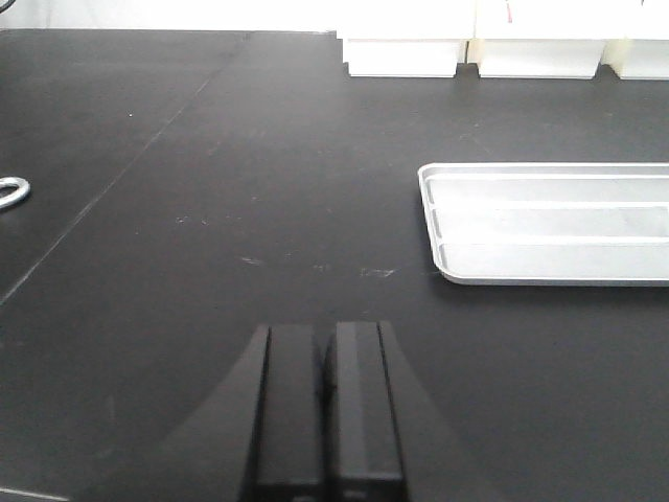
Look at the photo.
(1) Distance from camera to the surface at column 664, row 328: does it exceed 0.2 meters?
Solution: yes
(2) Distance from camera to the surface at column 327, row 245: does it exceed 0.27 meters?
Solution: yes
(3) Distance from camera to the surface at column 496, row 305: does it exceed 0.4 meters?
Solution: no
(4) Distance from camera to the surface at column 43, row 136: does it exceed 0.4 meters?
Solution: yes
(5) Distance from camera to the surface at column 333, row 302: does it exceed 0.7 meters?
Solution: no
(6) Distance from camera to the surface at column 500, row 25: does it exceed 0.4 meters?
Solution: yes
